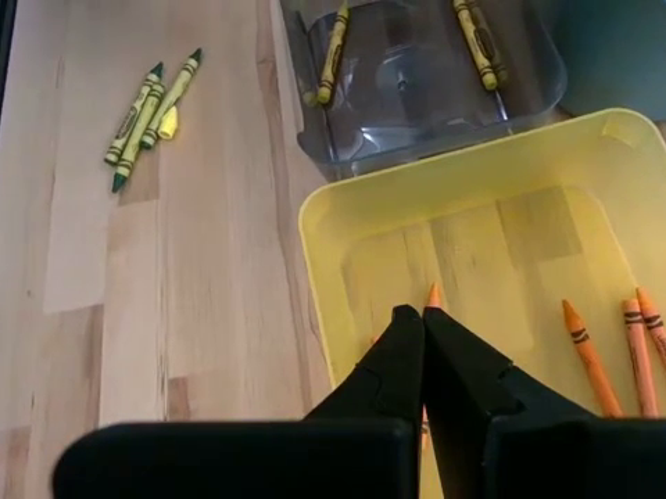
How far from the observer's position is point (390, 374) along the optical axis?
0.227 feet

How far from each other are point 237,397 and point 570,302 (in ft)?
0.673

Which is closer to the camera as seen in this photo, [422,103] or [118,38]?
[422,103]

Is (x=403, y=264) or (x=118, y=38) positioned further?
(x=118, y=38)

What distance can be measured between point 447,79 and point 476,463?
0.303m

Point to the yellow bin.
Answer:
(333, 277)

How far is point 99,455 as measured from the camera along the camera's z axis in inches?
1.44

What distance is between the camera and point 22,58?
410mm

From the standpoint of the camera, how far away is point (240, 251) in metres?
0.307

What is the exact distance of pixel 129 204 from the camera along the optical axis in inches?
13.29

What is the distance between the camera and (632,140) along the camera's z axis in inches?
8.67

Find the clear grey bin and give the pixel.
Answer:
(540,83)

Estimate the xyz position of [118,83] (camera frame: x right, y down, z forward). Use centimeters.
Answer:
(-17.1, -13.3, 37.9)

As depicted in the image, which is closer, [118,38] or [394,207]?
[394,207]

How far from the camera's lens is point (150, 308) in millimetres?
306

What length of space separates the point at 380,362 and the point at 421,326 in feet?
0.062

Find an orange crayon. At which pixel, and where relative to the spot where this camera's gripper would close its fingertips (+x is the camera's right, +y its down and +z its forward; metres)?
(433,294), offset (0.038, 0.008, 0.156)

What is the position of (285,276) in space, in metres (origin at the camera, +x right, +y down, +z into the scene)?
(-0.030, 0.017, 0.294)

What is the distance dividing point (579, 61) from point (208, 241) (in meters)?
0.254

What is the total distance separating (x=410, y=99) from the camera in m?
0.317
